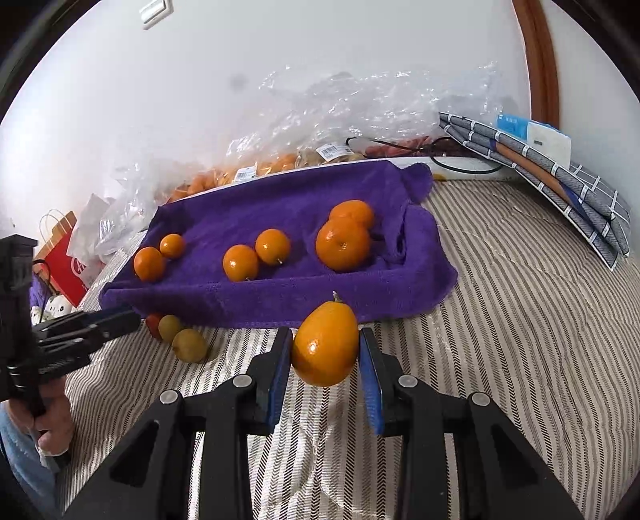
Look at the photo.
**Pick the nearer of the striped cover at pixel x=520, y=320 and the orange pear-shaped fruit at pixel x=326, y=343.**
The orange pear-shaped fruit

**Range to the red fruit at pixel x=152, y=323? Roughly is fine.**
About 180 millimetres

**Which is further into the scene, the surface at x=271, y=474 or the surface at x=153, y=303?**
The surface at x=153, y=303

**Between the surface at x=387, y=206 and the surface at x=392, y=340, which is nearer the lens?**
The surface at x=392, y=340

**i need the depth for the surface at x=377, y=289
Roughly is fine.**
About 141 millimetres

